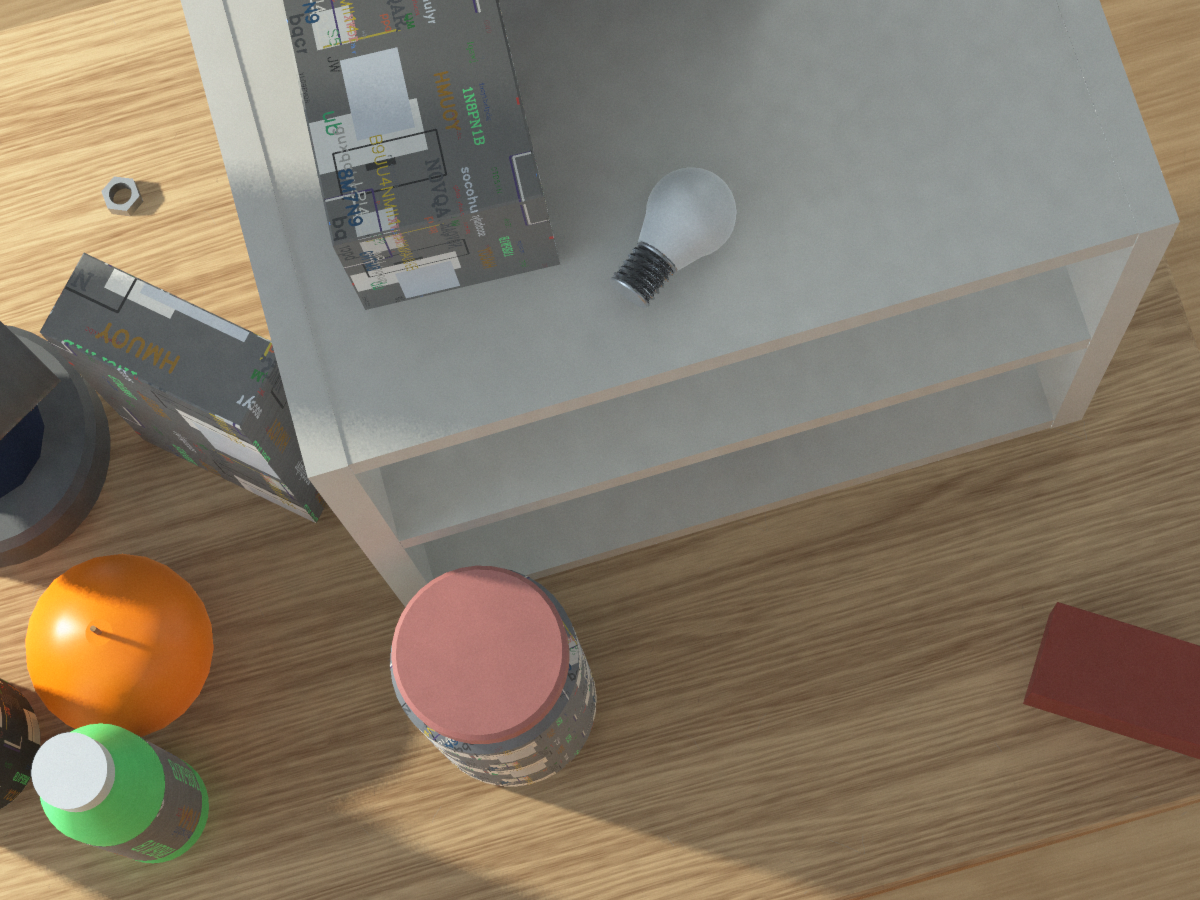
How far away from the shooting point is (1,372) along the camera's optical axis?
3.457 ft

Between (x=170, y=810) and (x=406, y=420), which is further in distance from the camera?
(x=170, y=810)

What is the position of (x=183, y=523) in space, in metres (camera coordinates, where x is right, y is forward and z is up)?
(-0.191, 1.187, -0.034)

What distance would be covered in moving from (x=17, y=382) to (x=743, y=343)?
33.0 centimetres

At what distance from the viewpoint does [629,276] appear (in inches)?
34.90

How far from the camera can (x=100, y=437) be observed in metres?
1.18

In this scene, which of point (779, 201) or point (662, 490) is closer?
point (779, 201)

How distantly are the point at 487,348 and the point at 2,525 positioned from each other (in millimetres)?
345

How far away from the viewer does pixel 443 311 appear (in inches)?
35.82

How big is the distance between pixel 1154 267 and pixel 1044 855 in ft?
3.31

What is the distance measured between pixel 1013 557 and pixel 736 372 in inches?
7.78

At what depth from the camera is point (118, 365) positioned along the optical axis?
3.337 ft

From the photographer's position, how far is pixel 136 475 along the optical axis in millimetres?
1194

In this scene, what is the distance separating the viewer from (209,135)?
1.23 meters

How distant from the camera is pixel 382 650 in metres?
1.17

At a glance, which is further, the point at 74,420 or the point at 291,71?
the point at 74,420

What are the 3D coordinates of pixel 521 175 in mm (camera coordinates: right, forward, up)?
(-26, 841, 89)
